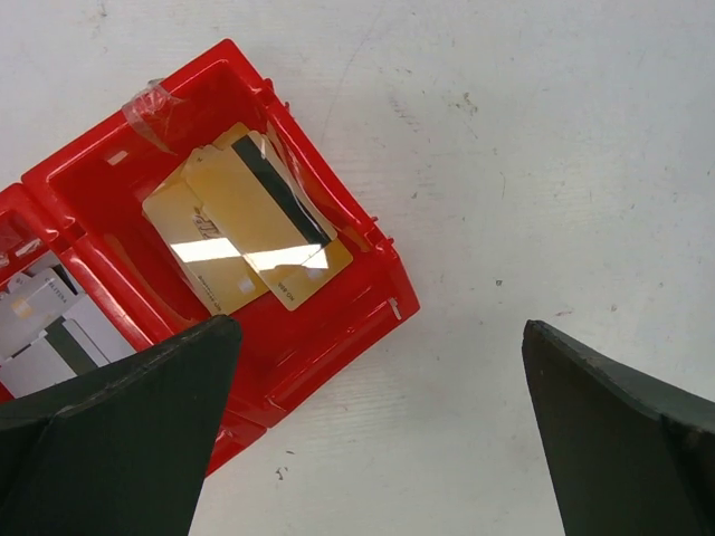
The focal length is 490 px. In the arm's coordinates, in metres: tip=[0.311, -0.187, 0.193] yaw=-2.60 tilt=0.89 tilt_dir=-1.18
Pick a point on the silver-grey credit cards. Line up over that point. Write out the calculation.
Silver-grey credit cards: pixel (37, 325)
Where the gripper would land: (339, 297)
Offset right in the picture ≈ -0.182 m
Offset up in the picture ≈ -0.017 m
Picture right, in the arm's axes = (cos(yaw), sin(yaw)) = (cos(-2.60), sin(-2.60)) = (-0.857, -0.516)
Picture up, in the arm's axes = (-sin(yaw), cos(yaw)) = (0.516, -0.857)
Move = offset right × picture right + offset up × picture up = -0.182 × (-0.857, -0.516) + (-0.017) × (0.516, -0.857) = (0.147, 0.108) m
Goal = tip + move = (0.311, -0.187) + (0.147, 0.108) = (0.458, -0.079) m
Length of the move = √(0.147² + 0.108²) = 0.182 m
Lined up before the move (within 0.02 m)? 0.182 ≥ 0.02, so no
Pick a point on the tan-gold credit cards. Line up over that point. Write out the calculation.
Tan-gold credit cards: pixel (249, 225)
Where the gripper would land: (339, 297)
Offset right in the picture ≈ -0.057 m
Offset up in the picture ≈ 0.046 m
Picture right, in the arm's axes = (cos(yaw), sin(yaw)) = (cos(-2.60), sin(-2.60)) = (-0.857, -0.516)
Picture up, in the arm's axes = (-sin(yaw), cos(yaw)) = (0.516, -0.857)
Move = offset right × picture right + offset up × picture up = -0.057 × (-0.857, -0.516) + 0.046 × (0.516, -0.857) = (0.073, -0.010) m
Goal = tip + move = (0.311, -0.187) + (0.073, -0.010) = (0.384, -0.197) m
Length of the move = √(0.073² + (-0.010)²) = 0.074 m
Lined up before the move (within 0.02 m)? 0.074 ≥ 0.02, so no
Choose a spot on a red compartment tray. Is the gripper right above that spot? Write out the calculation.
Red compartment tray: pixel (343, 335)
Where the gripper would land: (339, 297)
Offset right in the picture ≈ -0.001 m
Offset up in the picture ≈ -0.021 m
Picture right, in the arm's axes = (cos(yaw), sin(yaw)) = (cos(-2.60), sin(-2.60)) = (-0.857, -0.516)
Picture up, in the arm's axes = (-sin(yaw), cos(yaw)) = (0.516, -0.857)
Move = offset right × picture right + offset up × picture up = -0.001 × (-0.857, -0.516) + (-0.021) × (0.516, -0.857) = (-0.010, 0.019) m
Goal = tip + move = (0.311, -0.187) + (-0.010, 0.019) = (0.301, -0.168) m
Length of the move = √((-0.010)² + 0.019²) = 0.021 m
Lined up (within 0.02 m)? 0.021 ≥ 0.02, so no
